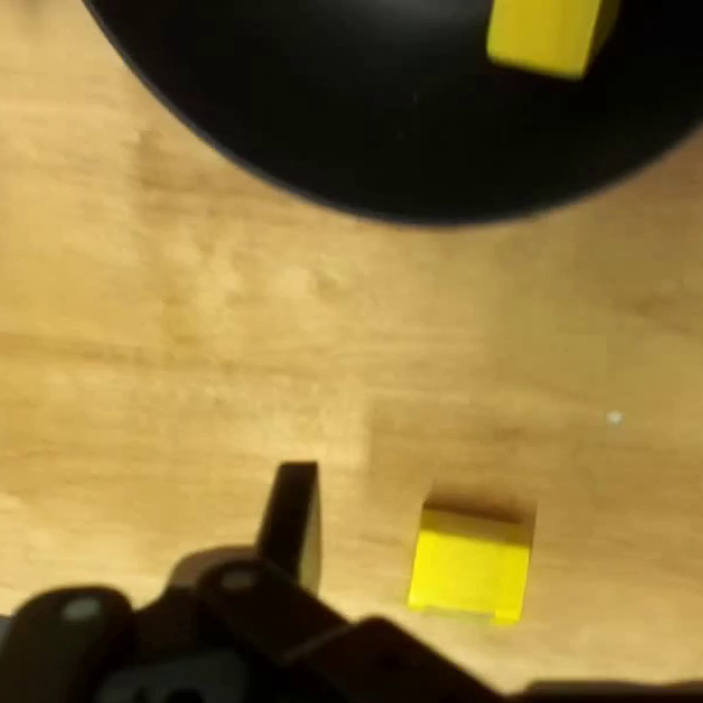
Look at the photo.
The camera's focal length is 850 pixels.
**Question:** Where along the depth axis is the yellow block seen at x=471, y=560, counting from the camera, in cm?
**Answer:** 30.4cm

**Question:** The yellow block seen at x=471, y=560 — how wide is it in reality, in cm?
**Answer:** 4.0cm

